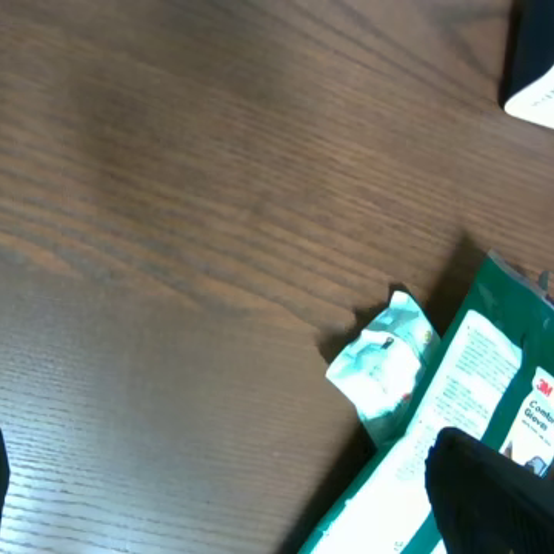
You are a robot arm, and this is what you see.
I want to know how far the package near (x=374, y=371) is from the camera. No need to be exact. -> 32 cm from the camera.
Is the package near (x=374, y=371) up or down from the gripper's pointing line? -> For pointing at the package near (x=374, y=371), the required vertical shift in the end effector's frame is down.
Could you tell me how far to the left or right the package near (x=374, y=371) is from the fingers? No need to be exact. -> 11 cm to the right to line up with the package near (x=374, y=371).
